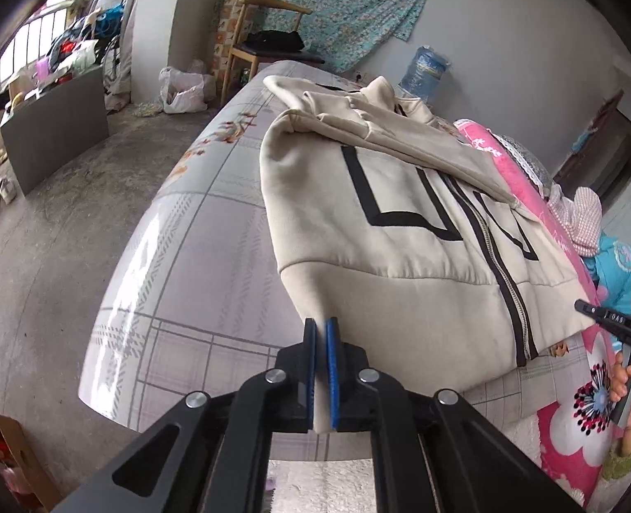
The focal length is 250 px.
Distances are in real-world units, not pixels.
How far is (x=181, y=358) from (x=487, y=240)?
1.039 ft

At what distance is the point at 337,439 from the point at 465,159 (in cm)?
47.0

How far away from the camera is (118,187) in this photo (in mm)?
717

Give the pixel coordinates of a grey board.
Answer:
(53, 125)

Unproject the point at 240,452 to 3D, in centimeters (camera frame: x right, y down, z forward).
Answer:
(-1.8, 4.6, 4.4)

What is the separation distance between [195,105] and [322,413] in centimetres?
152.7

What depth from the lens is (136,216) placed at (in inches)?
26.94

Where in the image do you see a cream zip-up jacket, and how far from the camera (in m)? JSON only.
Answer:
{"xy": [399, 252], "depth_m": 0.182}

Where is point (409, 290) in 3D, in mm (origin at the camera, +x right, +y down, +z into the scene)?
(66, 23, 167)

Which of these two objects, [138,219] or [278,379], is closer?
[278,379]

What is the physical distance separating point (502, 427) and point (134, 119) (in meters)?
1.70

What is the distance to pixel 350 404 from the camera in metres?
0.07

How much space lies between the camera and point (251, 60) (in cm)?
87.9

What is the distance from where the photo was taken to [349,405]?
2.63 inches

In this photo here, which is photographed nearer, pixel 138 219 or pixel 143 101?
pixel 138 219

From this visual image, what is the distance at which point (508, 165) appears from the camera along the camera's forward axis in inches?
20.90

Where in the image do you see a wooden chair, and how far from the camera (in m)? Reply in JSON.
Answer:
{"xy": [247, 54], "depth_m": 0.873}

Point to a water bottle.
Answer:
[426, 73]

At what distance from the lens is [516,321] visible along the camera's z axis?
0.610 feet

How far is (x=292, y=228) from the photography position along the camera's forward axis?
160mm

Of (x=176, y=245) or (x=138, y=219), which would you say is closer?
(x=176, y=245)
